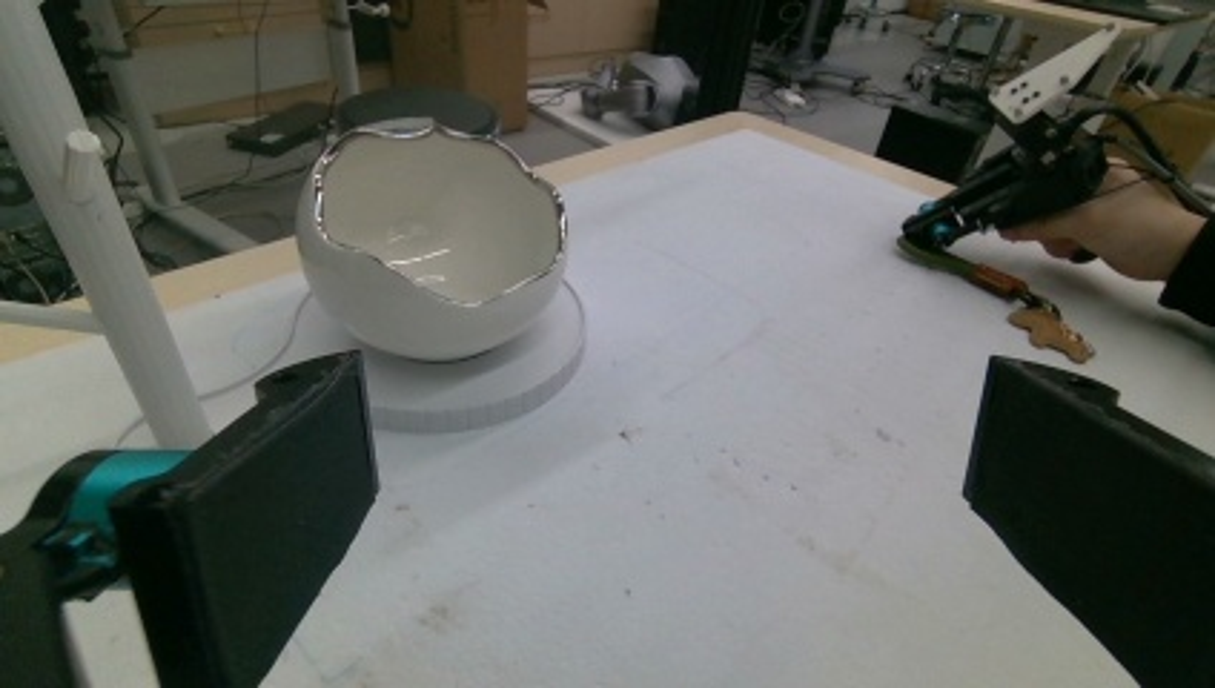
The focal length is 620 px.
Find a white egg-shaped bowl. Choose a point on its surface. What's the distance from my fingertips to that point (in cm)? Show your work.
Where the fingertips would meet: at (660, 385), depth ≈ 11.4 cm
White egg-shaped bowl: at (428, 219), depth ≈ 36.1 cm
Forward = object depth − fingertip depth = 36.1 − 11.4 = 24.7 cm
Right of the fingertips ≈ -11.4 cm
Down from the fingertips ≈ -8.0 cm
Distance = √(forward² + right² + down²) = √(24.7² + (-11.4)² + (-8.0)²) = 28.4 cm
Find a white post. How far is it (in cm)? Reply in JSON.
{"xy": [32, 107], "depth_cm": 18.1}
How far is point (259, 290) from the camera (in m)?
0.391
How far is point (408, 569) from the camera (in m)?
0.254
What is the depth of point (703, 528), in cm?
28.5
